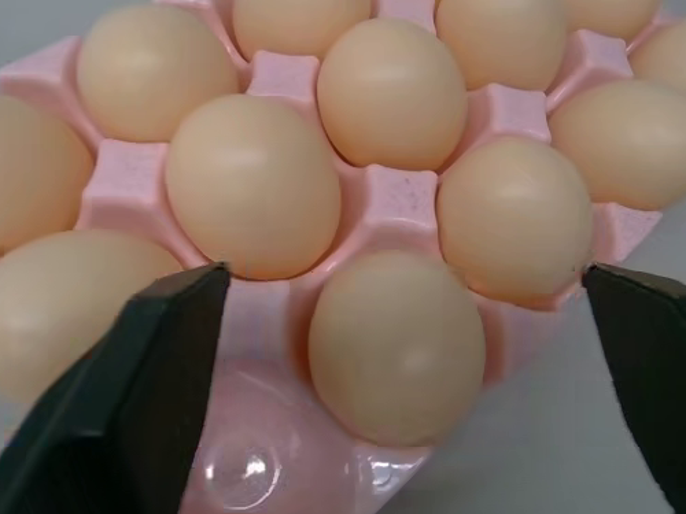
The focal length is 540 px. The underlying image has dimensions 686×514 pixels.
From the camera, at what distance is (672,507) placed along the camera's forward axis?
0.07m

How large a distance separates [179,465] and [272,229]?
1.93 inches

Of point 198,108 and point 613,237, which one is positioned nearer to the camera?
point 198,108

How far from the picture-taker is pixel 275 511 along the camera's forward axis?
106mm

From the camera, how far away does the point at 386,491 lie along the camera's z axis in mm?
105

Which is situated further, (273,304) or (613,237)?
(613,237)

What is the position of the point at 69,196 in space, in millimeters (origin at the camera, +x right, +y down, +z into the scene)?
(-58, -13, 116)

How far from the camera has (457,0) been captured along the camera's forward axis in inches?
5.68

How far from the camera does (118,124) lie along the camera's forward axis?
0.384 ft

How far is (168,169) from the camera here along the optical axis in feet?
0.35

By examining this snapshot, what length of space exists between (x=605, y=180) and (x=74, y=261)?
0.405 ft

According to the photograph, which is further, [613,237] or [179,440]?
[613,237]

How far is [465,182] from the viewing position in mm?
119

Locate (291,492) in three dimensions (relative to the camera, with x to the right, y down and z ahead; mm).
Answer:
(-10, 46, 107)

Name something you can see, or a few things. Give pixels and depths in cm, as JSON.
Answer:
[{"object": "corner cup", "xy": [244, 474], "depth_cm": 10.7}]

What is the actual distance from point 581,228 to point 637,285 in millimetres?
38

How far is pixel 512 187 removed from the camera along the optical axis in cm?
11.5
